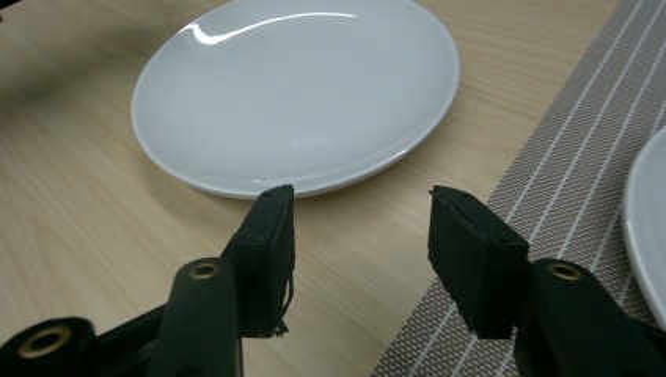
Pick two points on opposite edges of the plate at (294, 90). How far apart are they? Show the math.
Real span ≈ 19.1 cm
Edges: (134, 98), (453, 98)
Apparent span = 453 − 134 = 319 px
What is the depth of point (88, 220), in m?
0.193
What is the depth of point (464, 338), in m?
0.138
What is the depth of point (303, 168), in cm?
19.2
